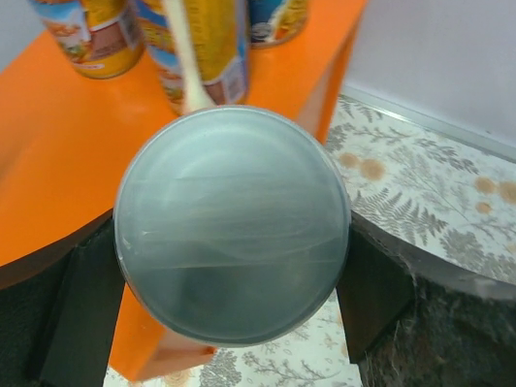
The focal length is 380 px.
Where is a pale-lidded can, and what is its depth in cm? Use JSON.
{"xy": [231, 213], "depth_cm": 11.2}
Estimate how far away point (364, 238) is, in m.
0.10
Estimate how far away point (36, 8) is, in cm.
24.4
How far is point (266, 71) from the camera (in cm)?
30.0
